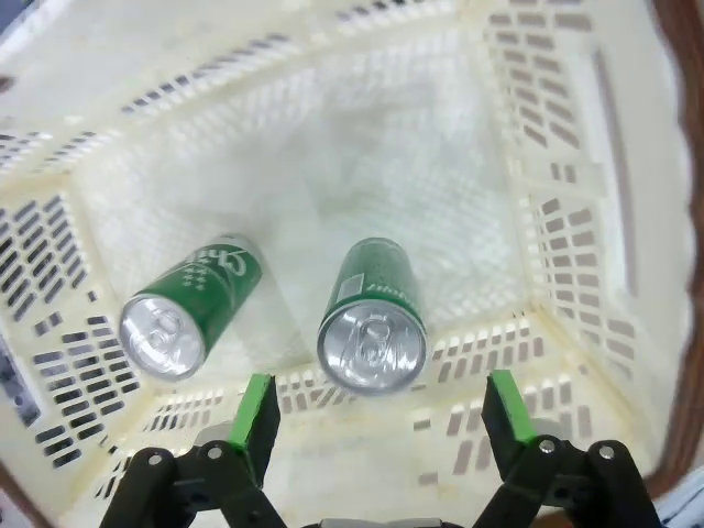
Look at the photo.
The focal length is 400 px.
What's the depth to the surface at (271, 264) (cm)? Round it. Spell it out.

Thirty-one centimetres.

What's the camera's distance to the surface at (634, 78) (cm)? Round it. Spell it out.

Nine centimetres.

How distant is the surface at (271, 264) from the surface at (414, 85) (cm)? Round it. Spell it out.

Seventeen centimetres.

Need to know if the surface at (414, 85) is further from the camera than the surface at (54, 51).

Yes.

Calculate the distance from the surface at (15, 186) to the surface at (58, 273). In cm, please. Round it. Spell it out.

Eight centimetres.

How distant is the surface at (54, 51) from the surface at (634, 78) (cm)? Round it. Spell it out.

Twenty centimetres.

